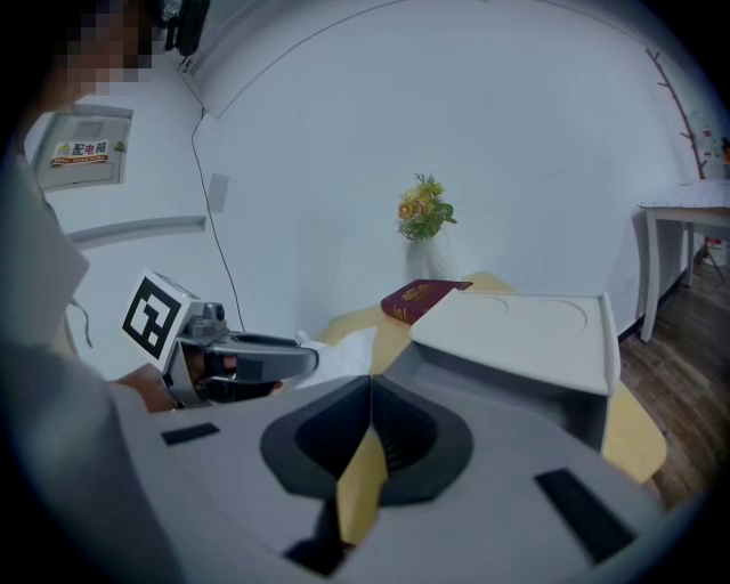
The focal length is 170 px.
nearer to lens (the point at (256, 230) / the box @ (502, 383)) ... The box @ (502, 383).
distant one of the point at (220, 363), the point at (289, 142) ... The point at (289, 142).
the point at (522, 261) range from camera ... 18.1 inches.
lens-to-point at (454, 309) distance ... 10.0 inches.
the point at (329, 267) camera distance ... 25.2 inches.
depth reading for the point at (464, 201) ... 18.2 inches.
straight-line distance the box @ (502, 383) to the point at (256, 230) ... 36.2 inches.
